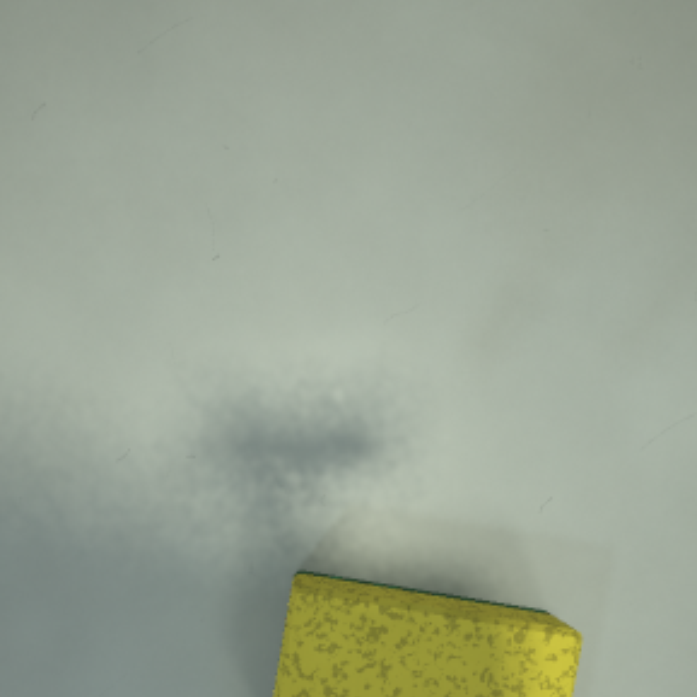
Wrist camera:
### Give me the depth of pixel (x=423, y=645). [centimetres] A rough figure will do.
About 18 cm.

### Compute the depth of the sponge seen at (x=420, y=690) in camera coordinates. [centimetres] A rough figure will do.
About 18 cm.

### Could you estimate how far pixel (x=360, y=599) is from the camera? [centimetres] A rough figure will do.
About 19 cm.

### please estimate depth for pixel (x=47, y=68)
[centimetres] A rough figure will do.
About 24 cm.

